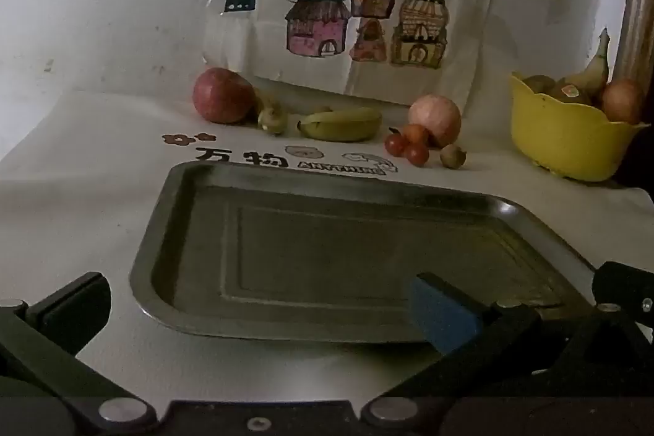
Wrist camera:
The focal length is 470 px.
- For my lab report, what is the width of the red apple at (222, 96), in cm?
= 7.6
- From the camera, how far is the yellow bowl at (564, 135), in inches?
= 18.4
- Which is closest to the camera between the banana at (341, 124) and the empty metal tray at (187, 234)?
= empty metal tray
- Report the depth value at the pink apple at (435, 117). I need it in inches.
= 20.7
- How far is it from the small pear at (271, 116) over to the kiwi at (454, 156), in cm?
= 20.6
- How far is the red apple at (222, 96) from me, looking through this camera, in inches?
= 19.5
